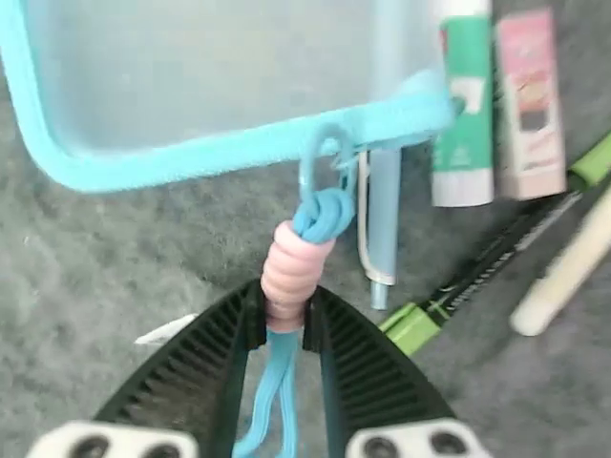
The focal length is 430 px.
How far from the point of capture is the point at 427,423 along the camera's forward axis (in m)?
0.08

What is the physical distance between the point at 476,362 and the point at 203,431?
128 millimetres

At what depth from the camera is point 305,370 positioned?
0.562 feet

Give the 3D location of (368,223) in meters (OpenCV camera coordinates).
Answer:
(0.021, -0.002, 0.164)

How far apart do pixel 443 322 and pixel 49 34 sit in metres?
0.17

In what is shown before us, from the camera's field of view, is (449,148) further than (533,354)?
No

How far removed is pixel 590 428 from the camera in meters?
0.18

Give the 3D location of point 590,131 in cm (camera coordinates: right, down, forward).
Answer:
(10.2, -3.6, 15.9)

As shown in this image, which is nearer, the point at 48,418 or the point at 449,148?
the point at 449,148

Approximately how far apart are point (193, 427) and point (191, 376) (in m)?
0.01

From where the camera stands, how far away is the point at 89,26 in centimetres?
14.9

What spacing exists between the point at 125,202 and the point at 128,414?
0.318 ft

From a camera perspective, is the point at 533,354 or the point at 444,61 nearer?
the point at 444,61

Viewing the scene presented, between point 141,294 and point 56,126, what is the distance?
0.219 feet

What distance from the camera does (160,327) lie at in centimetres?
16.7

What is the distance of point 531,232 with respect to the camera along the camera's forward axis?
0.526ft

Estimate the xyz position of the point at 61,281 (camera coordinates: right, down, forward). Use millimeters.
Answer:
(-96, 20, 164)

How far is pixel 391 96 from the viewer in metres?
0.15

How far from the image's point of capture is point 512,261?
167mm

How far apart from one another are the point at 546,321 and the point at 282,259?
10.8 centimetres

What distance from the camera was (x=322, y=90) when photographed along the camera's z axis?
0.508ft
